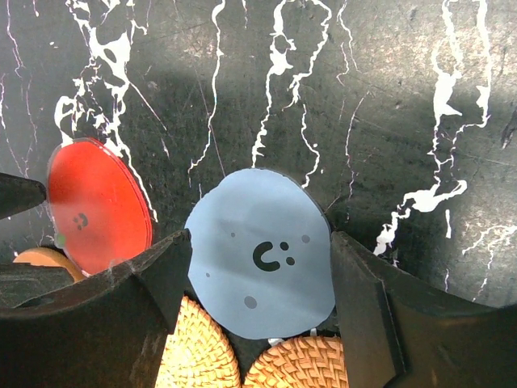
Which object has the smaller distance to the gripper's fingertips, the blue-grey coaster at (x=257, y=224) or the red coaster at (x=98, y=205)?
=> blue-grey coaster
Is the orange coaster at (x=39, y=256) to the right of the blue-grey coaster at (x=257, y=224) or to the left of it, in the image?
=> left
